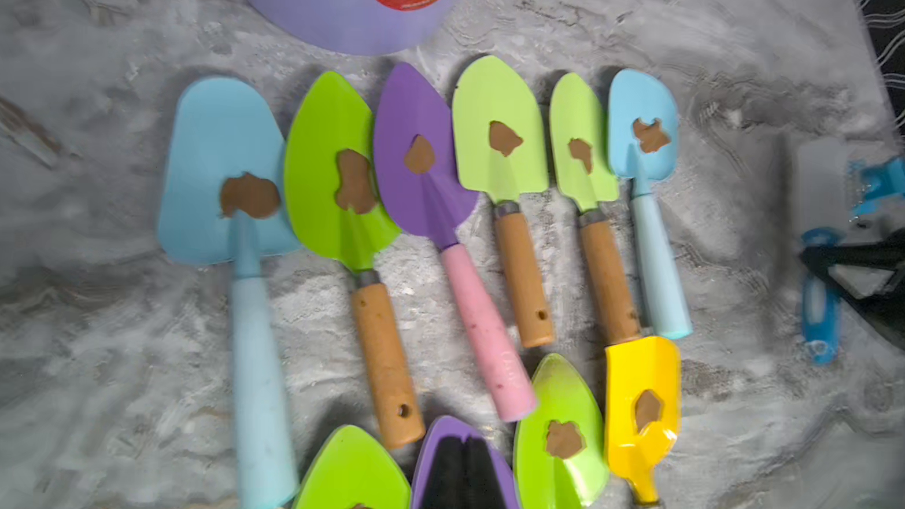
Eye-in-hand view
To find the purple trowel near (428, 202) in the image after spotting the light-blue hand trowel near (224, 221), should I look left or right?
right
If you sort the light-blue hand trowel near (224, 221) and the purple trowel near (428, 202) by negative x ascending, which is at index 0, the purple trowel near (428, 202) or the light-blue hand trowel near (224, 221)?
the purple trowel
